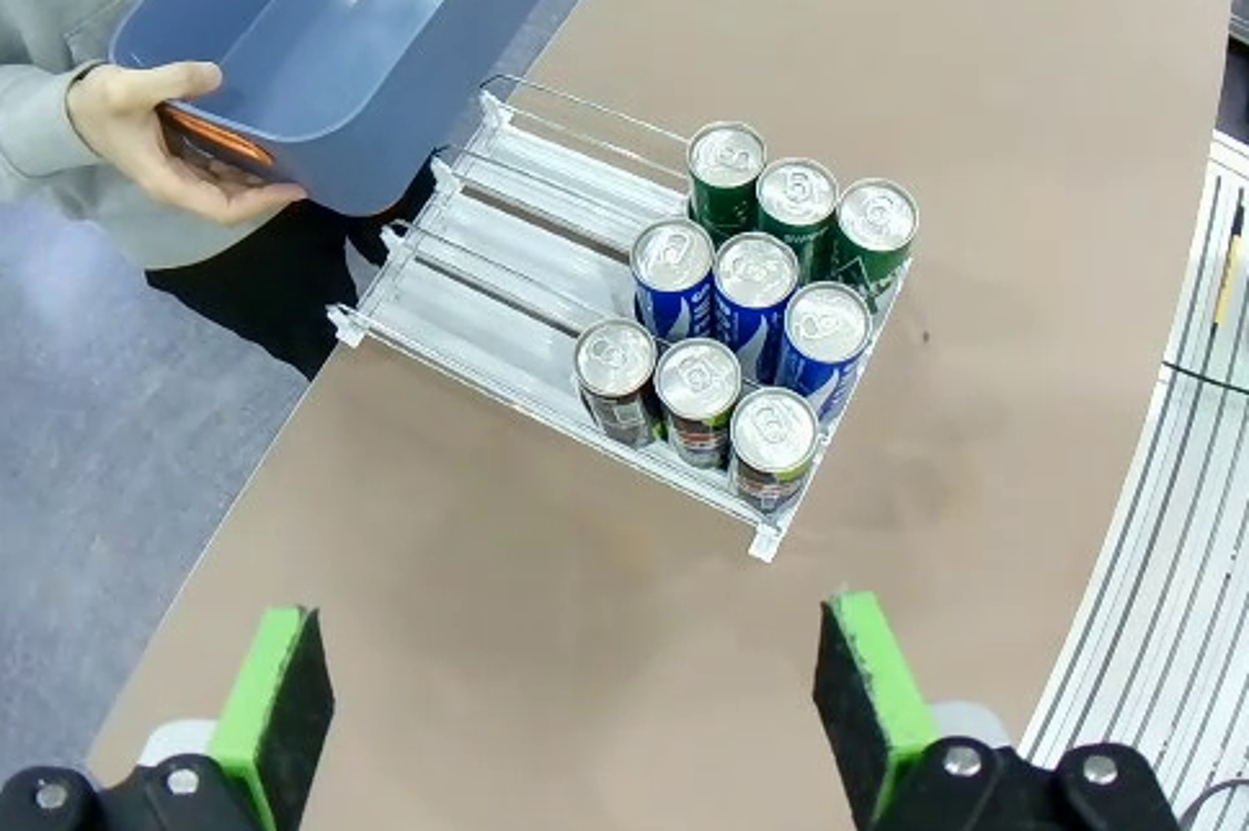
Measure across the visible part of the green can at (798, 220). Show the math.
Real size ≈ 4.9 cm
Opposite edges: (757, 220), (834, 220)
Size in the image = 834 - 757 = 77 px
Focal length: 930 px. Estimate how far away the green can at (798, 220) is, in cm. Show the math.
Depth = focal length · real size / size in the image = 930 · 4.9 / 77 = 59.2 cm
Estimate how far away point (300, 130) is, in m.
0.560
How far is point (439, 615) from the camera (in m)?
0.636
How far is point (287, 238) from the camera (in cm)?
82.5
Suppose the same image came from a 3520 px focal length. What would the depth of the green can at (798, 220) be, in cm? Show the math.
Depth = focal length · real size / size in the image = 3520 · 4.9 / 77 = 224.0 cm
